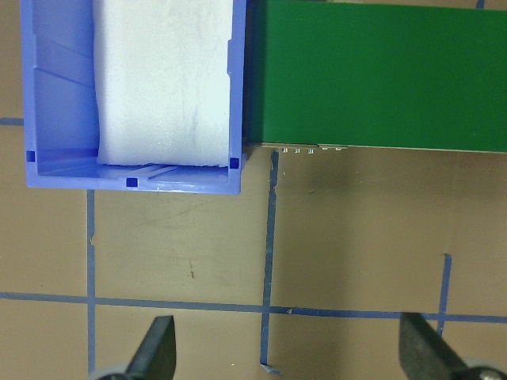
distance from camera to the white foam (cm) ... 43
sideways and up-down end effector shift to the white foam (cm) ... 12 to the left and 15 up
